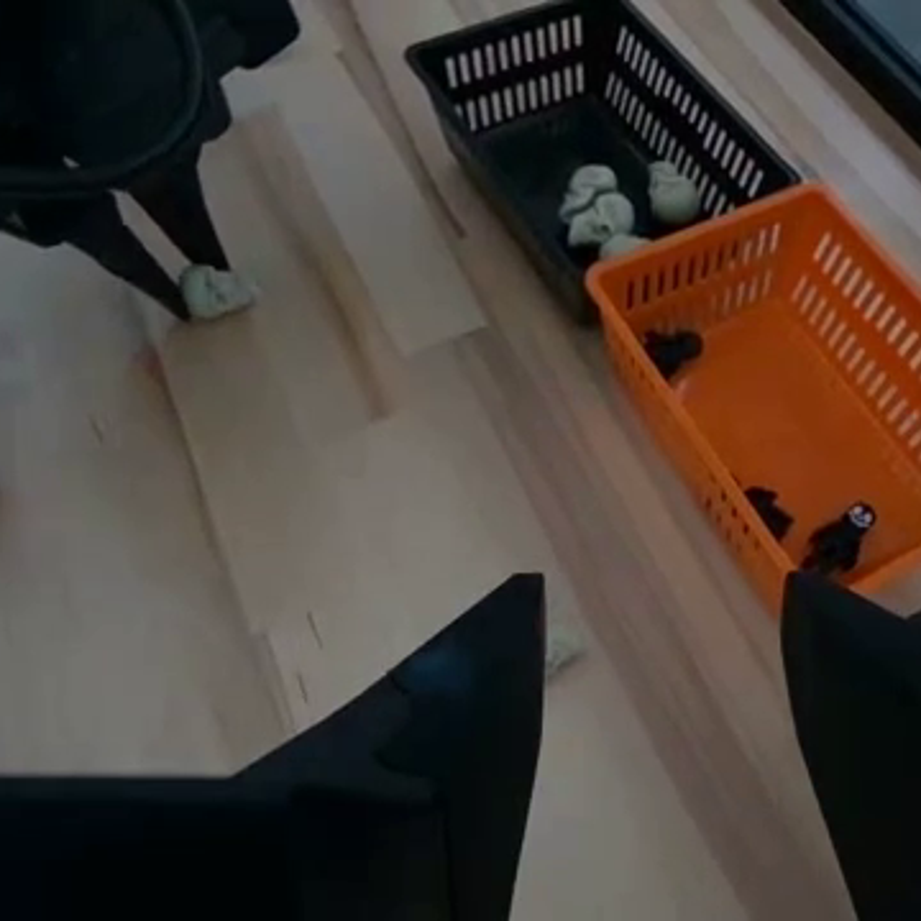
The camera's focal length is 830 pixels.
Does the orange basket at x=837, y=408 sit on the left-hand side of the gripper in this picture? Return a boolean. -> False
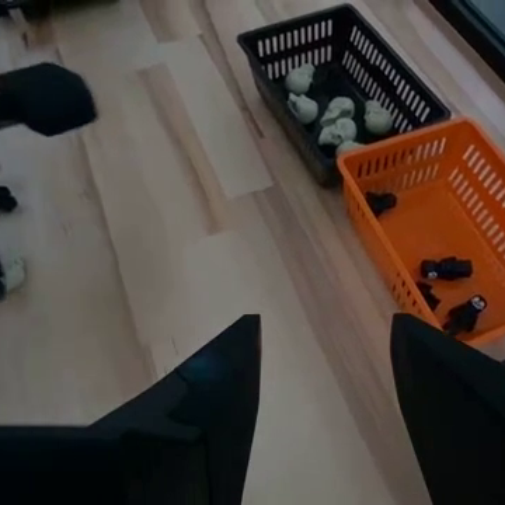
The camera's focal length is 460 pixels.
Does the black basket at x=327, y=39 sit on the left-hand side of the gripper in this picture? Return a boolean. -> False
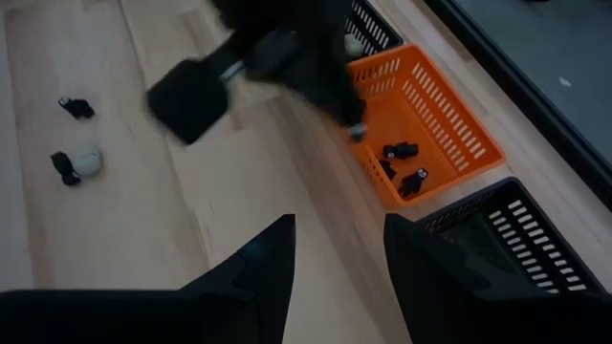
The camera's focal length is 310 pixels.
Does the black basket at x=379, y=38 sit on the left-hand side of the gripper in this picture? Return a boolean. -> False
